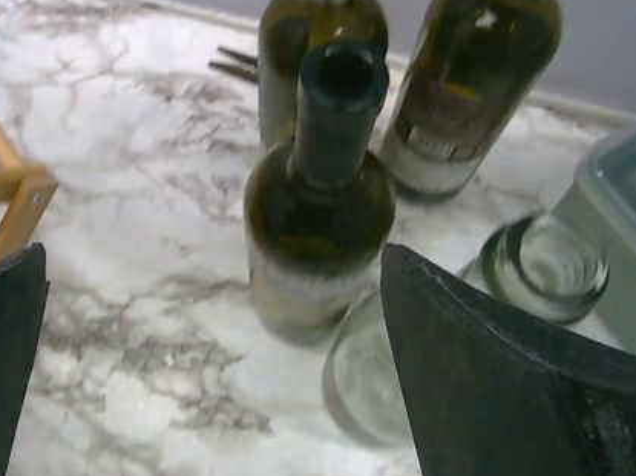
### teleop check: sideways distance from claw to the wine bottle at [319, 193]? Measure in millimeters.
right by 43 millimeters

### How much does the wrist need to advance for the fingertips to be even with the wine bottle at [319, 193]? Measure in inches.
3.2 inches

